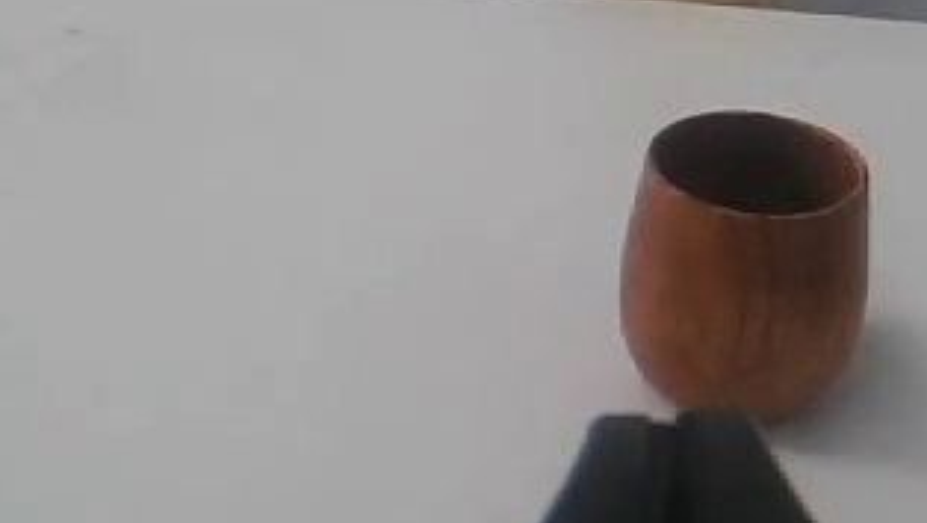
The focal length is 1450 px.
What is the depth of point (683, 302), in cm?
40.9
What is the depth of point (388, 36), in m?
0.68
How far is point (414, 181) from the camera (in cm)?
55.6
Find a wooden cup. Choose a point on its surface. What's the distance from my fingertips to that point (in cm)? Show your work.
Where the fingertips would meet: pixel (669, 494), depth: about 12.0 cm
Wooden cup: pixel (748, 231), depth: about 39.6 cm
Forward = object depth - fingertip depth = 39.6 - 12.0 = 27.6 cm
Right of the fingertips: about 2.5 cm
Down from the fingertips: about 0.2 cm
Total distance = sqrt(forward^2 + right^2 + down^2) = sqrt(27.6^2 + 2.5^2 + 0.2^2) = 27.7 cm
